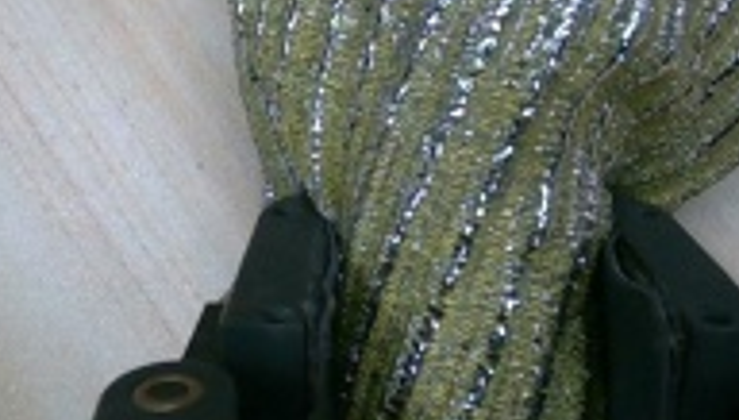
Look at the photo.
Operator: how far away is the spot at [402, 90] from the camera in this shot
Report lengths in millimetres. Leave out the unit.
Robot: 86
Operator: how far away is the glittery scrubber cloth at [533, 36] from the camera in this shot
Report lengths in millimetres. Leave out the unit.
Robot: 81
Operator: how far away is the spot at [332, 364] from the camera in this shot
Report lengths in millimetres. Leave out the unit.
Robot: 87
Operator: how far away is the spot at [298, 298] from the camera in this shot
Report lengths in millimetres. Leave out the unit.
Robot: 78
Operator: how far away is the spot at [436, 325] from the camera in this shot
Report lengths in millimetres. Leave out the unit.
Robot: 85
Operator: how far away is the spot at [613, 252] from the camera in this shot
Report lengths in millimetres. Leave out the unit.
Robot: 85
